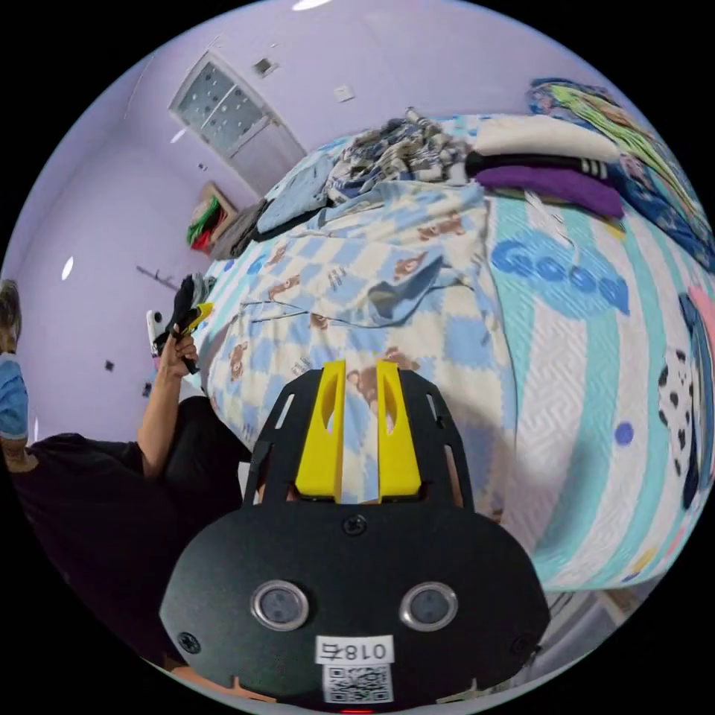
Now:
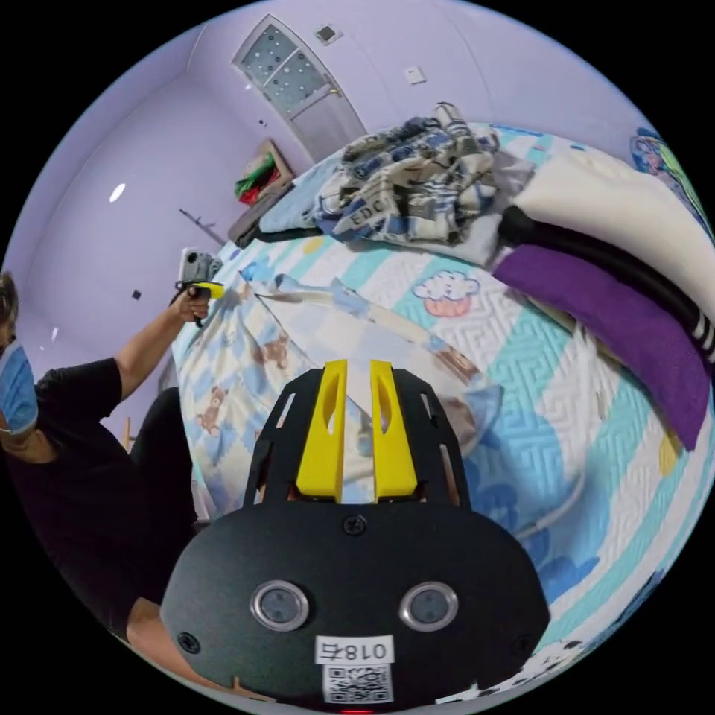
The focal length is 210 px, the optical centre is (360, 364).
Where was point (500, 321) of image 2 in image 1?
[489, 204]
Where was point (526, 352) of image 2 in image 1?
[510, 210]
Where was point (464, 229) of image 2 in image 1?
[447, 171]
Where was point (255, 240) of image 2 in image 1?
[251, 244]
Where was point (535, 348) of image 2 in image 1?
[512, 208]
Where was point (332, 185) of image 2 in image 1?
[340, 168]
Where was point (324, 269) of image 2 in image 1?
[353, 222]
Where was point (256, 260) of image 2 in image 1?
[265, 252]
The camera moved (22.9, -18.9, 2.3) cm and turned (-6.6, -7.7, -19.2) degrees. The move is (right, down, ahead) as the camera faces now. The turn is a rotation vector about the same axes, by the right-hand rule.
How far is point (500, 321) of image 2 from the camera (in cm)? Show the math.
In image 1: (489, 204)
Lens distortion: too large to triangulate
Depth by eye ≈ 19.6 cm
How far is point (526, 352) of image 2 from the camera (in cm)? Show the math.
In image 1: (510, 210)
Lens distortion: too large to triangulate
Depth by eye ≈ 17.3 cm
